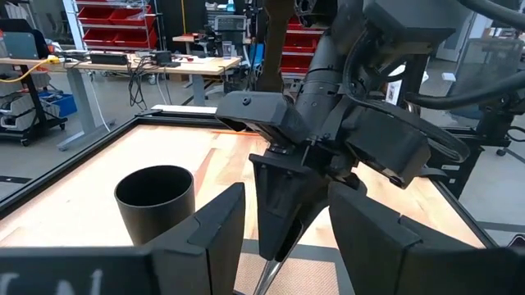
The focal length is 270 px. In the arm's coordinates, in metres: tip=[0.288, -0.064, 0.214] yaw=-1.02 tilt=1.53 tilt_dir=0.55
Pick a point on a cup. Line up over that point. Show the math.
Cup: at (156, 197)
Where the gripper would land: below the picture
Offset right in the picture ~ -0.130 m
Offset up in the picture ~ 0.171 m
Picture right, in the arm's axes = (cos(yaw), sin(yaw)) = (cos(-1.02), sin(-1.02)) = (0.523, -0.852)
Picture up, in the arm's axes = (-sin(yaw), cos(yaw)) = (0.852, 0.523)
Move = offset right * picture right + offset up * picture up = -0.130 * (0.523, -0.852) + 0.171 * (0.852, 0.523) = (0.078, 0.200) m
New position = tip + move = (0.288, -0.064) + (0.078, 0.200) = (0.366, 0.136) m
Length of the move = sqrt(0.078**2 + 0.200**2) = 0.215 m
Lined up already (within 0.02 m)? 0.215 >= 0.02, so no
